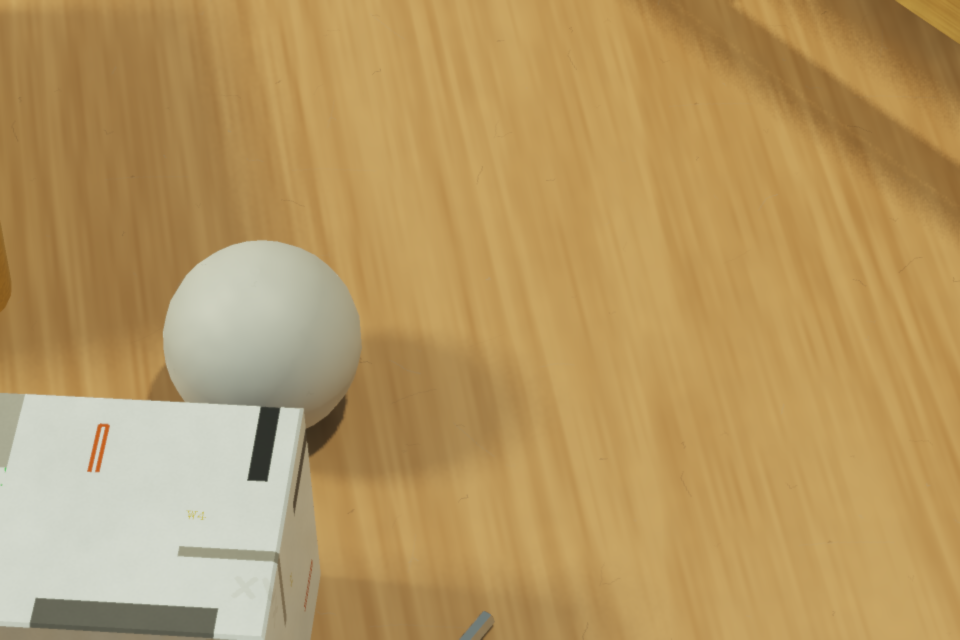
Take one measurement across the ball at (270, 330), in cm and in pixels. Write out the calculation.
Physical size ≈ 5.2 cm
Endpoints: (168, 309), (361, 349)
Size in the image = sqrt((361 - 168)^2 + (349 - 309)^2) = 197 px
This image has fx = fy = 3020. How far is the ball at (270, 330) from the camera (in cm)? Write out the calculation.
Distance = focal length * physical size / size in the image = 3020 * 5.2 / 197 = 79.7 cm
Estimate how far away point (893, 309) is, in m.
0.85
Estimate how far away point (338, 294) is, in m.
0.80
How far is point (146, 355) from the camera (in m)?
0.84
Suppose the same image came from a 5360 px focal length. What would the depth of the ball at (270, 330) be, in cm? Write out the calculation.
Distance = focal length * physical size / size in the image = 5360 * 5.2 / 197 = 141.5 cm
